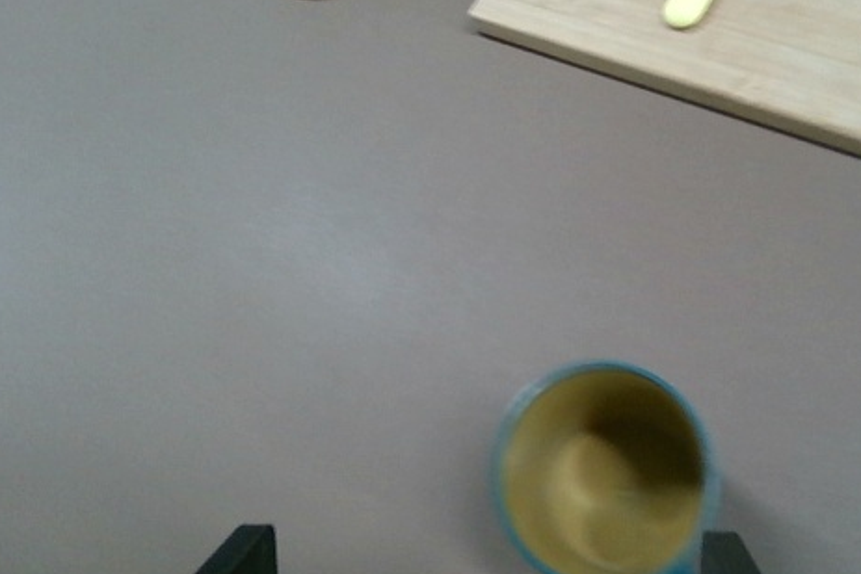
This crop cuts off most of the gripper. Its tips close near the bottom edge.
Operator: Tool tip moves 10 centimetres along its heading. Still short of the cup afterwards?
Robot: yep
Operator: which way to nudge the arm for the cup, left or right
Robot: right
